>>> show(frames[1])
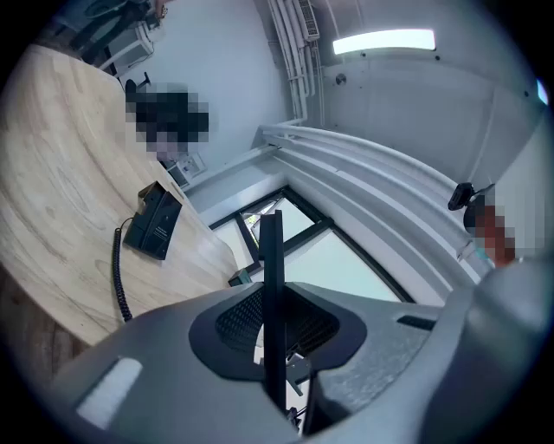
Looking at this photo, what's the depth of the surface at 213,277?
About 547 mm from the camera.
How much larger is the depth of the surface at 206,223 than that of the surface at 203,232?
That's about 1025 mm.
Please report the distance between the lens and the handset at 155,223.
It's roughly 275 mm from the lens.
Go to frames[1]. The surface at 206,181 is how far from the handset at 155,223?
Approximately 2350 mm.
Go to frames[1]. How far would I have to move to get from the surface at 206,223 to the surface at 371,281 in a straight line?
Best guess: 2097 mm.
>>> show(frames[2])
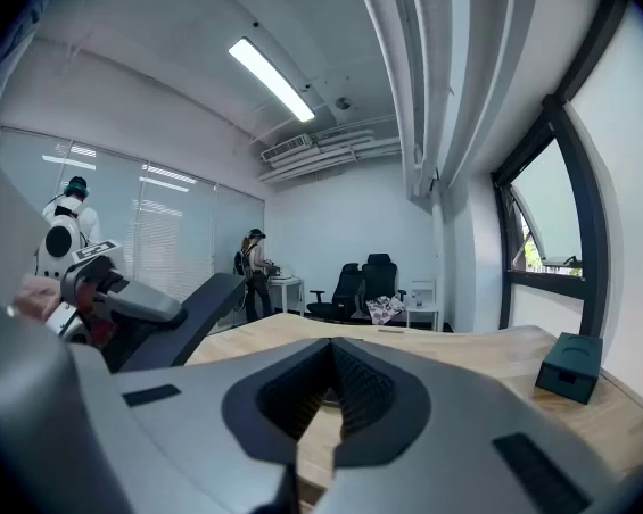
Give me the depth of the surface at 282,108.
Around 2241 mm.
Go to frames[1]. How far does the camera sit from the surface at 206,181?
The camera is 2273 mm from the surface at 206,181.
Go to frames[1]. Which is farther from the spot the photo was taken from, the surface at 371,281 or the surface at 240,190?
The surface at 240,190, by depth.
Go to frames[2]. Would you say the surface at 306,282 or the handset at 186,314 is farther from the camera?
The surface at 306,282 is the more distant one.
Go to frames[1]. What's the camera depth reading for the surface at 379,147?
Around 731 mm.
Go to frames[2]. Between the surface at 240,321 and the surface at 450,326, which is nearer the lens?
The surface at 450,326 is closest.
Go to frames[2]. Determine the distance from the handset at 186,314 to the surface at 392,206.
roughly 2869 mm
